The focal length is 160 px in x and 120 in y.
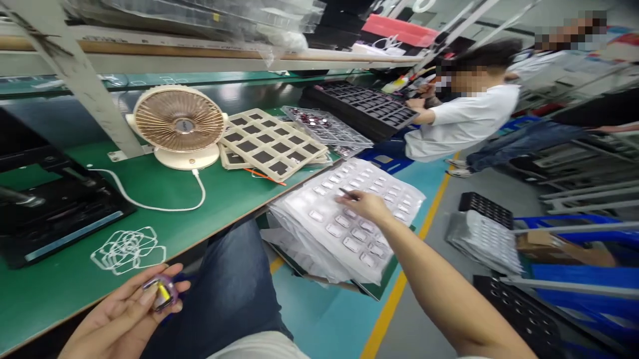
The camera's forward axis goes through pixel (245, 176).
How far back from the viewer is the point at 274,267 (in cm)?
91.4

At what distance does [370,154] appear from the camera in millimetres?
1345

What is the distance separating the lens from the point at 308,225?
1.450ft

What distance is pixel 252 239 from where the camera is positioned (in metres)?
0.466

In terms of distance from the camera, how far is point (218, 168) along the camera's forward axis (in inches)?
16.04

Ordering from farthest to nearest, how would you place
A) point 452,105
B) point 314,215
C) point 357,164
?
point 452,105
point 357,164
point 314,215

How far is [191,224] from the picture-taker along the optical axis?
1.016 ft

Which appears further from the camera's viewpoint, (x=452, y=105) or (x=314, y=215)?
(x=452, y=105)

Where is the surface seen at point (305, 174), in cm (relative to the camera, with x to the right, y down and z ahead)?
(16.8, -0.6, 44.6)

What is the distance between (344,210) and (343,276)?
245 mm

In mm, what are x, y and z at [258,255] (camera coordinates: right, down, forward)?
(36, 301, 454)

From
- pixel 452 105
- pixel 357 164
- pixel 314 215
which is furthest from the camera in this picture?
pixel 452 105

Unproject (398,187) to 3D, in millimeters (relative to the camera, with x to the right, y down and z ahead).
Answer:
(613, 60, 631)

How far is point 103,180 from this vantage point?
310 mm

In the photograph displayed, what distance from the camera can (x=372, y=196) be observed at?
1.324 ft

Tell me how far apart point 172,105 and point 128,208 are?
270 mm

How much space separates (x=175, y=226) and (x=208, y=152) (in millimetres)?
235

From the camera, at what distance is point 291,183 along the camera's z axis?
41.8cm

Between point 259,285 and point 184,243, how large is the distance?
28.1 cm

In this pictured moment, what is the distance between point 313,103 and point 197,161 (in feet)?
2.158

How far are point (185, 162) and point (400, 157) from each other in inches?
66.67

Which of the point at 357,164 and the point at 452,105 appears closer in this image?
the point at 357,164
